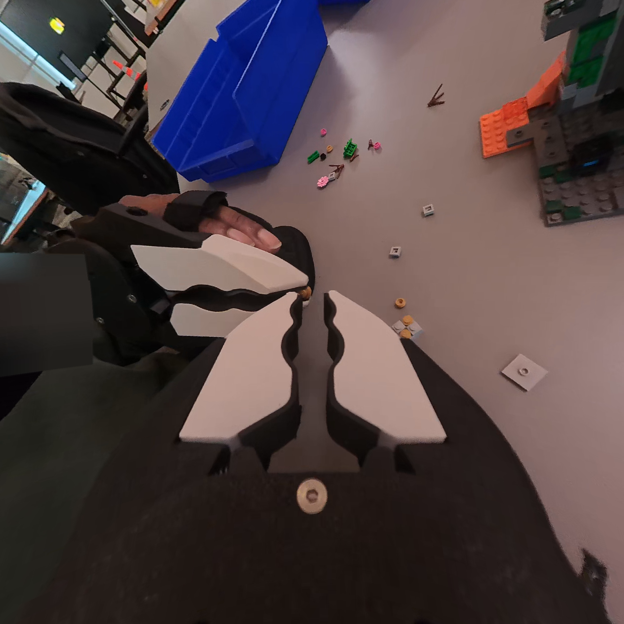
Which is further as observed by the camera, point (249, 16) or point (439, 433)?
point (249, 16)

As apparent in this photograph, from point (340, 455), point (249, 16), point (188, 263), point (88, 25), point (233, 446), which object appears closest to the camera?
point (233, 446)

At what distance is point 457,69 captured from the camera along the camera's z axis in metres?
0.280

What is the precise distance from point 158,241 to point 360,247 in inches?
7.16

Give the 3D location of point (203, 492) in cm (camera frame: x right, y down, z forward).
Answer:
(-2.1, 3.4, 5.0)

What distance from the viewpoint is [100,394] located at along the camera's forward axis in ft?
0.800

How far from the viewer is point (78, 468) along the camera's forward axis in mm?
191

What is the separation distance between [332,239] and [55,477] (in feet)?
0.978

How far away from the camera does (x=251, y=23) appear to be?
0.467 m

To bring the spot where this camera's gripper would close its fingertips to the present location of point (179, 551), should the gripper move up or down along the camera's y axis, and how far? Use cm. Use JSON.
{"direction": "down", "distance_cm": 4.8}

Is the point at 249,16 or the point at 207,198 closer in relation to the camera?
the point at 207,198

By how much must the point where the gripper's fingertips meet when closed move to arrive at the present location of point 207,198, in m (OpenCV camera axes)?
(-0.058, -0.055, 0.002)

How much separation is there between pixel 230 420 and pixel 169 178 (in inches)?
54.30

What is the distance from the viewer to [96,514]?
0.165ft

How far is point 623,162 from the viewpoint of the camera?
0.549 feet

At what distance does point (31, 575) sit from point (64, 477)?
0.052 m

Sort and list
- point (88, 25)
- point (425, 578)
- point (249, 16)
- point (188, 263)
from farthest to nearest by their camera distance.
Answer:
point (88, 25) → point (249, 16) → point (188, 263) → point (425, 578)

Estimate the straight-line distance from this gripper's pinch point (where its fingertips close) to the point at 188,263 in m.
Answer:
0.067

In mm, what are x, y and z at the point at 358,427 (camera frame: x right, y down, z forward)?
(12, 30, 67)

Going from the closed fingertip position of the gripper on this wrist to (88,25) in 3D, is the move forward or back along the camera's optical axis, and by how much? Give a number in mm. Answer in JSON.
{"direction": "forward", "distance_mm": 3593}

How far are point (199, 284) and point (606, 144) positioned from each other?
263 mm

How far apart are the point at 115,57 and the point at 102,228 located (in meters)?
6.434

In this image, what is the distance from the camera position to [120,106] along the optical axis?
411.6 centimetres

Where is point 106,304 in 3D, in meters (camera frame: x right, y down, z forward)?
(-0.127, -0.005, 0.161)

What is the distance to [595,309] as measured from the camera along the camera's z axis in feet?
0.505

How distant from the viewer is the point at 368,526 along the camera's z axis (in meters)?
0.045
